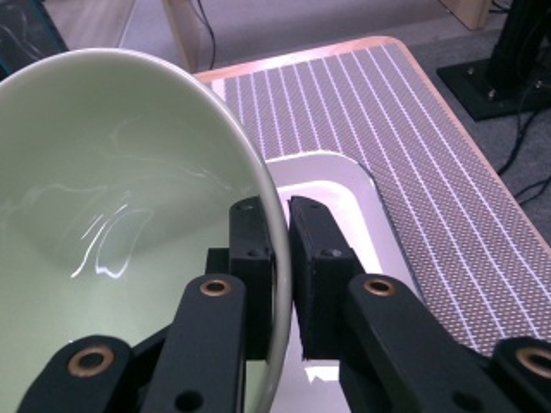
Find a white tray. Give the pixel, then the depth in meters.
x=346, y=202, 0.2 metres
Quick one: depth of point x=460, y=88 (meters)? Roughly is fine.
1.3
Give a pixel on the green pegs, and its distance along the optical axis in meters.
not visible
